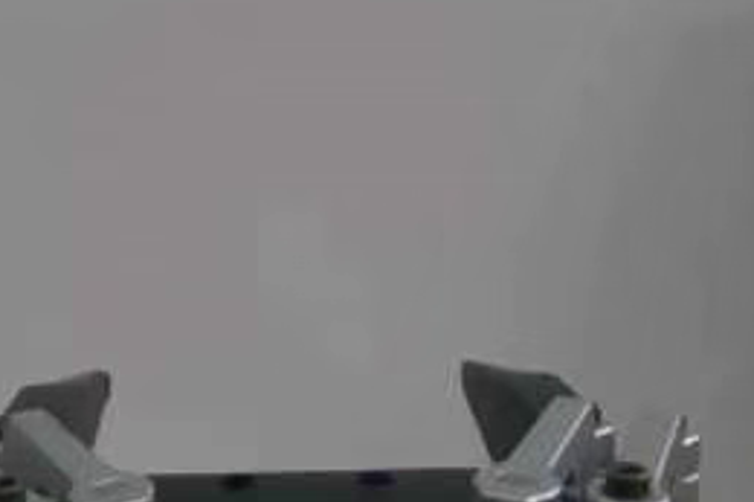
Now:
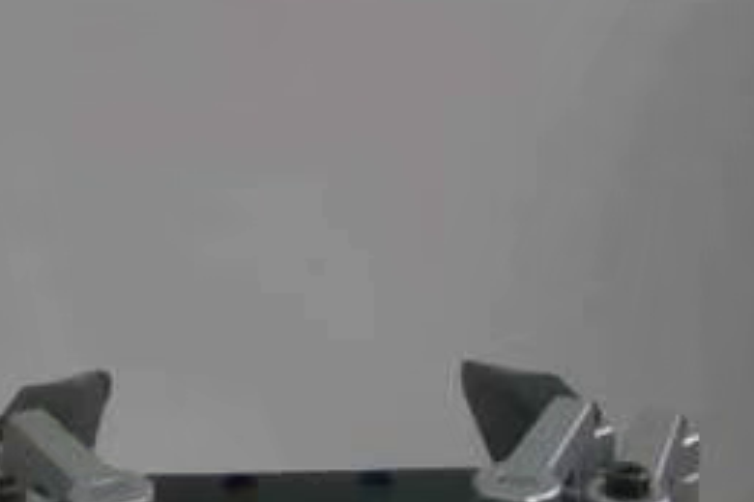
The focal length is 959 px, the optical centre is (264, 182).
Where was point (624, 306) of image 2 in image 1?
[628, 333]
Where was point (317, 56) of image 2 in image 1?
[312, 96]
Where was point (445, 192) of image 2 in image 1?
[445, 227]
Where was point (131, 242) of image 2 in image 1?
[133, 289]
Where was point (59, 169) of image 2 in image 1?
[58, 219]
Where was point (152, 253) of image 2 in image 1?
[154, 300]
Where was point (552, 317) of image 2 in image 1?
[557, 348]
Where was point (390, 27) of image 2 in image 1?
[384, 64]
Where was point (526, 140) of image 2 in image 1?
[524, 172]
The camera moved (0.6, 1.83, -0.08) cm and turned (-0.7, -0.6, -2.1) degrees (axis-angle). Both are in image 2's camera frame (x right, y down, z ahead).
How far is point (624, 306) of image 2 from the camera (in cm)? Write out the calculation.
Match in image 1: (628, 333)
Lens distortion: small
With the camera's turn undone = (628, 333) rotated by (0.7, 0.6, 2.1) degrees = (633, 335)
Shift in y = 335 - 306 = 29 px
Pixels from centre = 335 - 182 = 153 px
Depth = (focal length * move down - pixels from centre * move ahead) / shift = (959 * 1.83 - 153 * (-0.08)) / 29 = (1754.97 - (-12.24)) / 29 = 1767.21 / 29 = 60.9 cm
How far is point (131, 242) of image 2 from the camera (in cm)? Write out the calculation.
Match in image 1: (133, 289)
Lens distortion: small
With the camera's turn undone = (133, 289) rotated by (0.7, 0.6, 2.1) degrees = (140, 272)
Shift in y = 272 - 242 = 30 px
Pixels from centre = 272 - 182 = 90 px
Depth = (focal length * move down - pixels from centre * move ahead) / shift = (959 * 1.83 - 90 * (-0.08)) / 30 = (1754.97 - (-7.2)) / 30 = 1762.17 / 30 = 58.7 cm
